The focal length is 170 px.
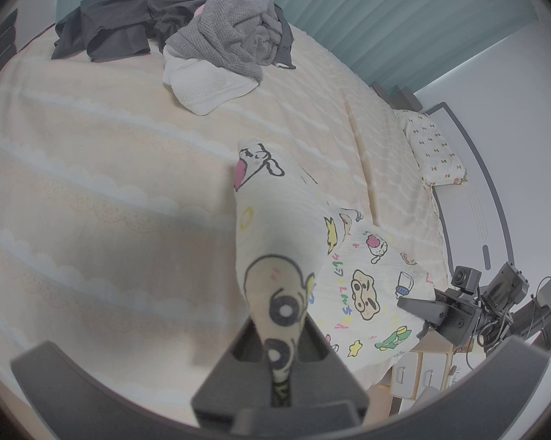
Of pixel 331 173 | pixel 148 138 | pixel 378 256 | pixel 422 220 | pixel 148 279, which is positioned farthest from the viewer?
pixel 422 220

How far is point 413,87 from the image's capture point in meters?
1.032

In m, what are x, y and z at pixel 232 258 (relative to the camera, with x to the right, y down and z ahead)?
(-0.039, 0.035, 0.146)

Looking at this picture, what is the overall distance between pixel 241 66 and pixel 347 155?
248mm

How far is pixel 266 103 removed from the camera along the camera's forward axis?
0.740 feet

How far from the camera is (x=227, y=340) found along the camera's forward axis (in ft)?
0.404

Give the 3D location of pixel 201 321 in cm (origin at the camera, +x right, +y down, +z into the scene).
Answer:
(-6.0, 8.2, 11.8)

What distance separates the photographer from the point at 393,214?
1.153 feet

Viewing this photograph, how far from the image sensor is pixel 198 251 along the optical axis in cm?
13.2

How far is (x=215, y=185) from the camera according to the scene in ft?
0.508

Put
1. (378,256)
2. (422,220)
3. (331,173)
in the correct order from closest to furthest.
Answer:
(378,256) → (331,173) → (422,220)

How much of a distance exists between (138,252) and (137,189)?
5.2cm

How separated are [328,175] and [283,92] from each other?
18.1cm

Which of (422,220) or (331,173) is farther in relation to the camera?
(422,220)

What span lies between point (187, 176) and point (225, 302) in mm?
117

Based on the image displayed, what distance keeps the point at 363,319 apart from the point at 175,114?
295mm

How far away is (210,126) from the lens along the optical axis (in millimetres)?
166

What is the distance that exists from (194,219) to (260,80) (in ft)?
0.813

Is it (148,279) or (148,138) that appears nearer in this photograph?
(148,279)

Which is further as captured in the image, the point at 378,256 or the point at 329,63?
the point at 329,63

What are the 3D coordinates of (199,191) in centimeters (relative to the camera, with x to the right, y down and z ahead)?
(-7.0, -2.6, 14.5)

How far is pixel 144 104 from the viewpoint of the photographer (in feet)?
0.422

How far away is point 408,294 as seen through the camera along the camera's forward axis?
156 mm
